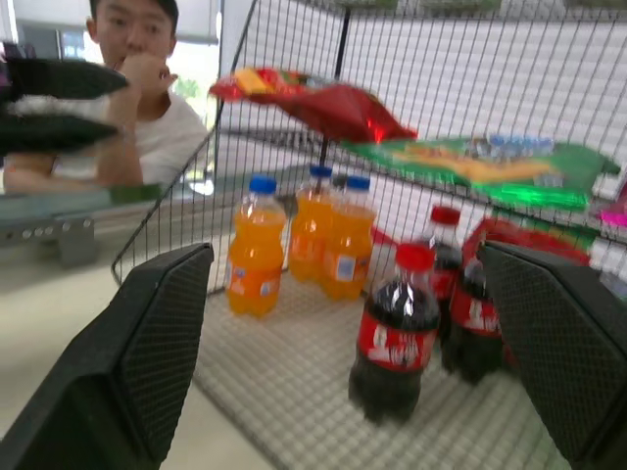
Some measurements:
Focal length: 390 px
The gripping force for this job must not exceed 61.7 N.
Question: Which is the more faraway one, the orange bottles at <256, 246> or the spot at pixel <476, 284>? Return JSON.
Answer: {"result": "orange bottles at <256, 246>"}

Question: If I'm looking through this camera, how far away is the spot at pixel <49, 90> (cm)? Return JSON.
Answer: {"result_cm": 26.4}

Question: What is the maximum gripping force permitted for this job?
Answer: 61.7 N

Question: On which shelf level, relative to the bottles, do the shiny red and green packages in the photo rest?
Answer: On the shelf above the bottles

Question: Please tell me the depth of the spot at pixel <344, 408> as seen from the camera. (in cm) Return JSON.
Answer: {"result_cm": 31.3}

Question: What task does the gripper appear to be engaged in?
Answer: Reaching for a shelved item

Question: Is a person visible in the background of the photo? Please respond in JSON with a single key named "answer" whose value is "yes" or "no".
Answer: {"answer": "yes"}

